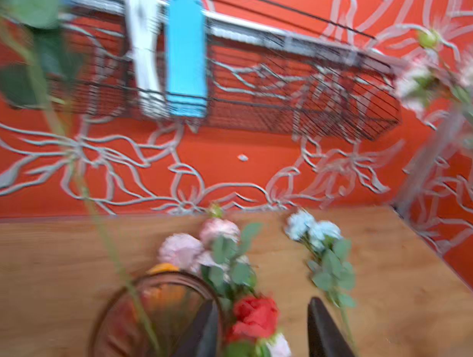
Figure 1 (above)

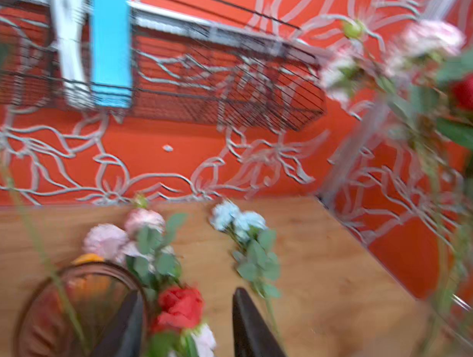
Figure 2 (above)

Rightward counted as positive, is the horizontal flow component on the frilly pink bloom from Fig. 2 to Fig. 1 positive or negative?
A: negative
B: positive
B
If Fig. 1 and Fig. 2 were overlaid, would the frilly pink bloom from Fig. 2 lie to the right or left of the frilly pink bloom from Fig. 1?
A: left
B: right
A
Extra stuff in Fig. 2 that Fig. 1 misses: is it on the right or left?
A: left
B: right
B
